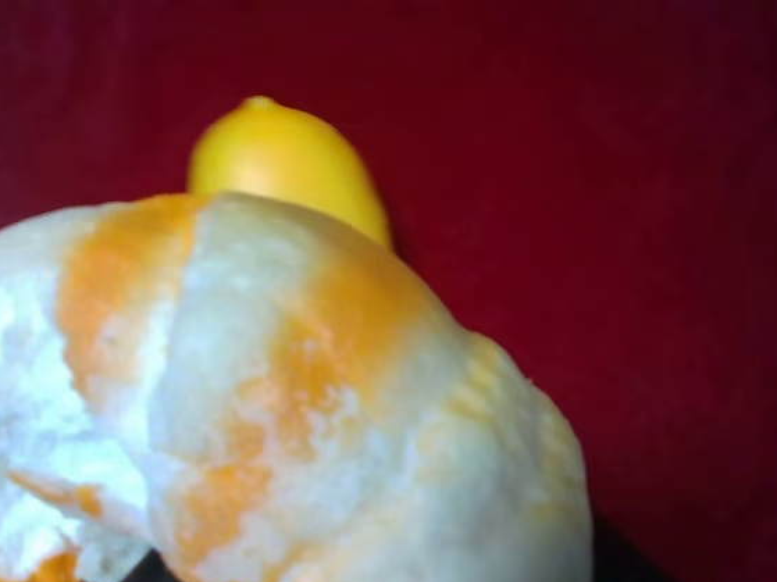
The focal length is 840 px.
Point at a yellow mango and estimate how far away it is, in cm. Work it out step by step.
Pixel: (285, 159)
Endpoints: (202, 137), (375, 187)
Size in the image = √((375 - 202)² + (187 - 137)²) = 180 px
Actual size ≈ 5.2 cm
Depth = focal length · actual size / size in the image = 840 · 5.2 / 180 = 24.3 cm
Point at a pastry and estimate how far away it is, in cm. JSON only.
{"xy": [270, 445], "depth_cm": 8.0}
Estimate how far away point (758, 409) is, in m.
0.304
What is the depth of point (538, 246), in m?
0.287
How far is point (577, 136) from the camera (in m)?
0.280
